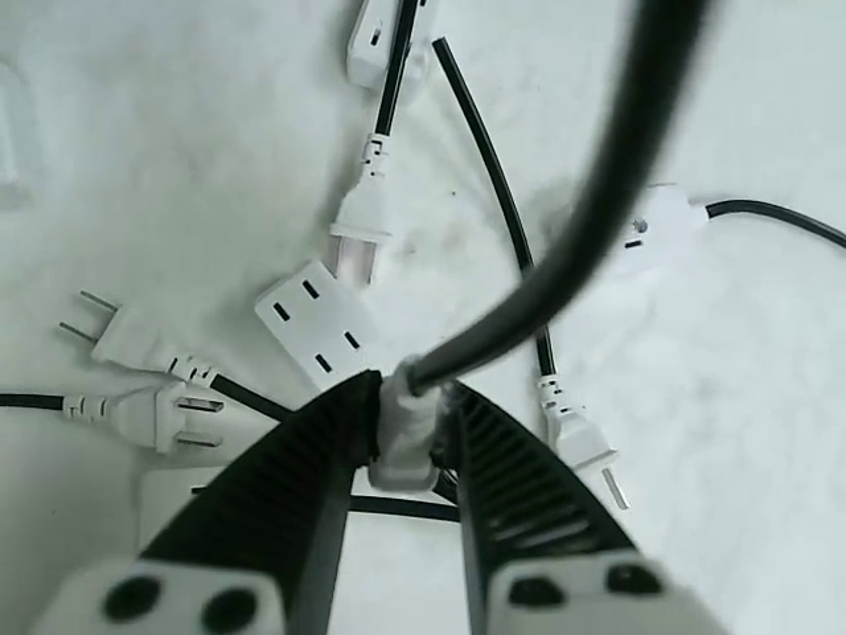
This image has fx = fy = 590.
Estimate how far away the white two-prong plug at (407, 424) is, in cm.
12.2
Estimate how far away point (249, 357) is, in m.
0.21
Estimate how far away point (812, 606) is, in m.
0.22
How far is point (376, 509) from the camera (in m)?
0.21
